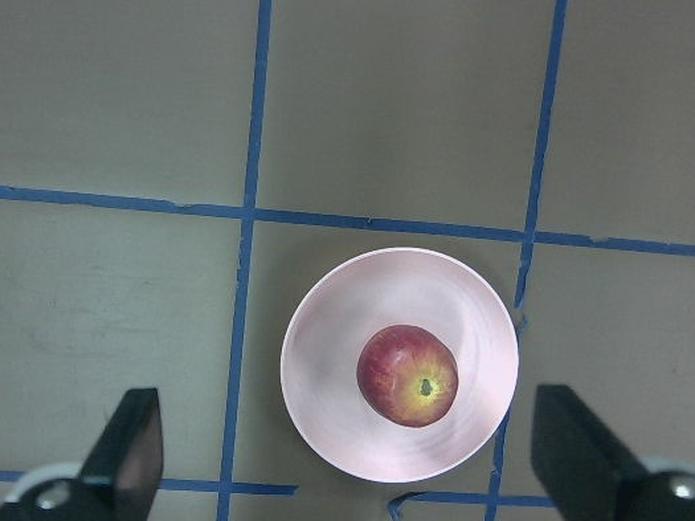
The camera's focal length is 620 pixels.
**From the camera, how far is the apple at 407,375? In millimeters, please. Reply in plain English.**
The apple at 407,375 sits 456 millimeters from the camera.

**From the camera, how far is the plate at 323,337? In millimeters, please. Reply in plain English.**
The plate at 323,337 sits 518 millimeters from the camera.

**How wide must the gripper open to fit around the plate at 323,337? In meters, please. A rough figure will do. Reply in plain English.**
The width of the plate at 323,337 is 0.20 meters.

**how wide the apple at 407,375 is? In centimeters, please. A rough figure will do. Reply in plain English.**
The apple at 407,375 measures 8 centimeters across.

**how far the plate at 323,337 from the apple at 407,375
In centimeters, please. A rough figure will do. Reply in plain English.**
The straight-line distance between the plate at 323,337 and the apple at 407,375 is 9 centimeters.

